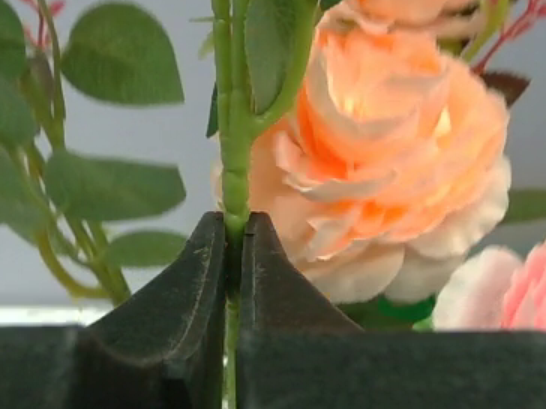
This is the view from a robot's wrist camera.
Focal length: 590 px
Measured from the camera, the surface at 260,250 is twelve centimetres away.
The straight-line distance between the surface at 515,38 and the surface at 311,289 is forty-three centimetres.
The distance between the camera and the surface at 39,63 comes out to sixteen centimetres.
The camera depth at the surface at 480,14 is sixteen centimetres.
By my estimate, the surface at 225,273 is twelve centimetres from the camera.
